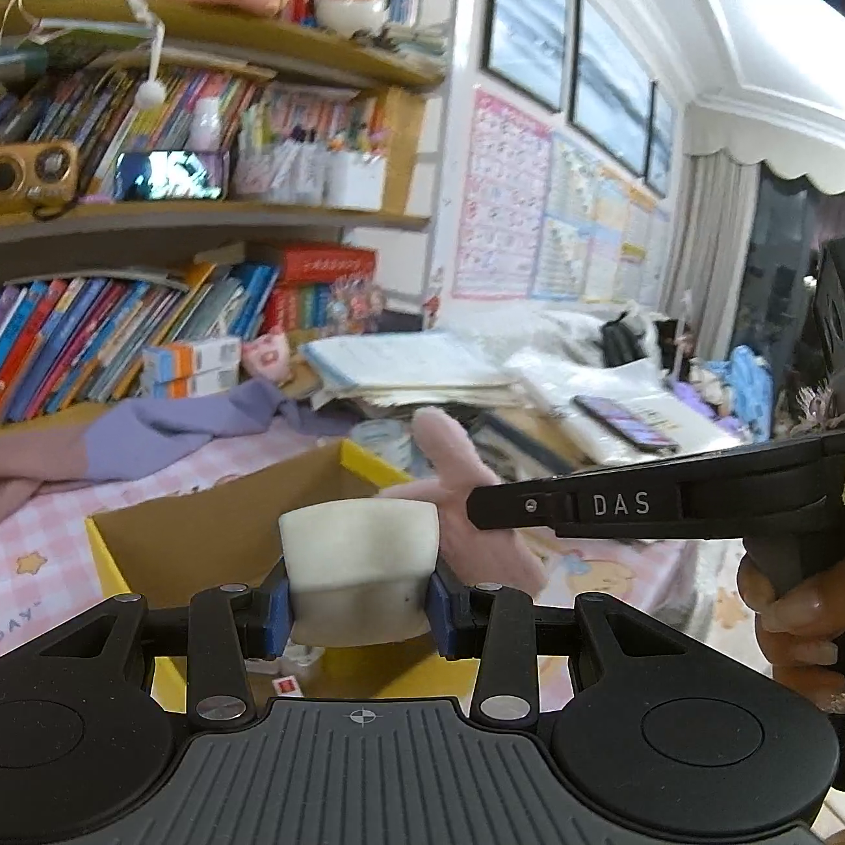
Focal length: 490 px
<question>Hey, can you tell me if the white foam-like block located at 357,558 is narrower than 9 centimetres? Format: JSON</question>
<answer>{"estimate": true}</answer>
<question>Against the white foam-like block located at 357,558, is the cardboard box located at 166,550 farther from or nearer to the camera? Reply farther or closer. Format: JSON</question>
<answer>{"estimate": "farther"}</answer>
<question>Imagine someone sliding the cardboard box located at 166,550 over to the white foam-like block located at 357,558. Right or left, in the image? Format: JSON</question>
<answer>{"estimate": "right"}</answer>
